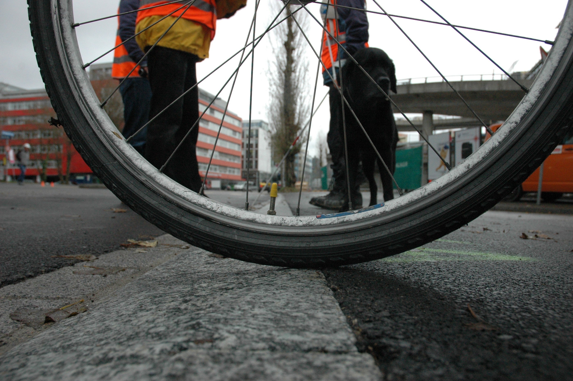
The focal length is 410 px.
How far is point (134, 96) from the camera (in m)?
2.417
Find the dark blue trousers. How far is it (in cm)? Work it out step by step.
Location: (135, 109)
Edges: (135, 77), (137, 151)
Size in the image = √((137 - 135)² + (151 - 77)²) = 74 px
Real size ≈ 44.4 cm
Depth = focal length · real size / size in the image = 410 · 44.4 / 74 = 246.0 cm
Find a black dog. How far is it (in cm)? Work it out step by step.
Location: (370, 118)
Edges: (368, 47), (373, 204)
Size in the image = √((373 - 368)² + (204 - 47)²) = 157 px
Real size ≈ 72.2 cm
Depth = focal length · real size / size in the image = 410 · 72.2 / 157 = 188.5 cm
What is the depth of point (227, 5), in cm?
169.7
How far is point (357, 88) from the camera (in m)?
1.824
